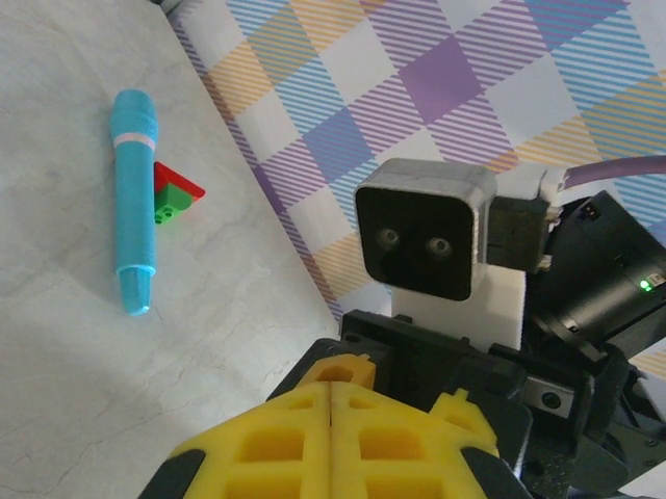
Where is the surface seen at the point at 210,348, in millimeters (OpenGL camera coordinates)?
(-116, -98, -407)

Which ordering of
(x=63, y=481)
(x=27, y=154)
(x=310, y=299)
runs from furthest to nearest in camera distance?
(x=310, y=299) > (x=27, y=154) > (x=63, y=481)

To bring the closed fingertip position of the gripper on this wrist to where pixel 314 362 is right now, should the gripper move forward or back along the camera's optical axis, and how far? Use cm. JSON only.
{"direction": "forward", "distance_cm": 4.7}

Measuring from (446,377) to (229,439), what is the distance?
102 millimetres

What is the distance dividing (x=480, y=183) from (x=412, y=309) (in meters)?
0.07

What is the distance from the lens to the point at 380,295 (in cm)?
69.1

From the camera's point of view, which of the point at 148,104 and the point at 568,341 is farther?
the point at 148,104

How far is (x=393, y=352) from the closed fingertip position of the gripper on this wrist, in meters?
0.07

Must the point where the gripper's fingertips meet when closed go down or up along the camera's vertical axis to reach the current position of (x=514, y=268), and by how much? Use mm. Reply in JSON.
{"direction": "up", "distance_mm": 29}

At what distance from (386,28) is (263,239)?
13.70 inches

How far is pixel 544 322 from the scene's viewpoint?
190 mm

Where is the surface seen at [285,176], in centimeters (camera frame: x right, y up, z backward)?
(-6.9, 12.6, -68.7)

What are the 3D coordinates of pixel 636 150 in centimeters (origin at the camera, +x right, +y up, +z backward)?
(40.3, 13.1, -52.7)

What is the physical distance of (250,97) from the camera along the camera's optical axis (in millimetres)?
671

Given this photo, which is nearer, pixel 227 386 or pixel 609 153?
pixel 227 386

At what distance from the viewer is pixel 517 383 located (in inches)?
4.98

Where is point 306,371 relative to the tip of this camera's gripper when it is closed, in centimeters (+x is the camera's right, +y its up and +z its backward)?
(-0.8, -0.5, -4.3)

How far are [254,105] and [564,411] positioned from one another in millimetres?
643

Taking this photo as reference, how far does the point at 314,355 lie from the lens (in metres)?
0.14

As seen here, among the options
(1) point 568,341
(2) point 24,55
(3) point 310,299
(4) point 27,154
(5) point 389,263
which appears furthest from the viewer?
(3) point 310,299

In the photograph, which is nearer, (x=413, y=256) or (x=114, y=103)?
(x=413, y=256)

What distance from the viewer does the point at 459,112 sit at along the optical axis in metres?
0.58

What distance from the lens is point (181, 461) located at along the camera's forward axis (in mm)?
60

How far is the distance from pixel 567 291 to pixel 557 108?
45.7 cm

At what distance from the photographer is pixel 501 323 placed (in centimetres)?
15.2

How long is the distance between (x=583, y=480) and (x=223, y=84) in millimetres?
688

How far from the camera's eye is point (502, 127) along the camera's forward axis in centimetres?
56.7
